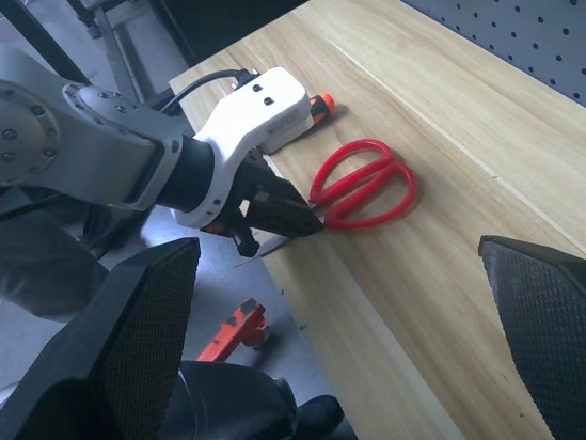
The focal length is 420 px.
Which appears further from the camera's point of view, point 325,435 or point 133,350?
point 325,435

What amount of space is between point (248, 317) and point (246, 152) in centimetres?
67.6

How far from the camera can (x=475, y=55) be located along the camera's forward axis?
15.84 inches

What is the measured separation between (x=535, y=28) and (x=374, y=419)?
32.3cm

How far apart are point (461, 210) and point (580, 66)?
0.472 ft

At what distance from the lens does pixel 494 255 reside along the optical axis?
3.81 inches

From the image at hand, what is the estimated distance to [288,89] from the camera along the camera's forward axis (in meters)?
0.258

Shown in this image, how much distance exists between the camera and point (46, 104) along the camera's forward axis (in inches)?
7.63

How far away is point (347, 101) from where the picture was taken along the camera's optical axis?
0.424m

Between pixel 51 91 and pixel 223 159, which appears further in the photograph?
pixel 223 159

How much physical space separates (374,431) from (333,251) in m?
0.131

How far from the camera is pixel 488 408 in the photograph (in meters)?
0.248

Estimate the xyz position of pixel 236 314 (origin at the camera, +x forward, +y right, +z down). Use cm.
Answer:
(90.0, -12.0, 20.0)

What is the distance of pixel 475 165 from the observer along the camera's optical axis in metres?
0.337

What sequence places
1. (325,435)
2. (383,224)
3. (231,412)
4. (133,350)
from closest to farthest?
(133,350) < (383,224) < (231,412) < (325,435)

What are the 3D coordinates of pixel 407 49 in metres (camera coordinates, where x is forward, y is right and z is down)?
(0.438, 0.121, -0.180)

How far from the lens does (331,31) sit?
1.635ft

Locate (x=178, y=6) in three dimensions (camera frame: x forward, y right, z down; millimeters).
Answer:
(647, -178, -332)

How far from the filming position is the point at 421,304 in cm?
29.2

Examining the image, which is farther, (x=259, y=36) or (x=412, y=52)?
(x=259, y=36)

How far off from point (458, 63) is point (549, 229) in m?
0.196

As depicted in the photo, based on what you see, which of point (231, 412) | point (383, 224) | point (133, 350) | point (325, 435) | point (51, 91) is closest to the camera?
point (133, 350)

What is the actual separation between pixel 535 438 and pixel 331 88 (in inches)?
13.72
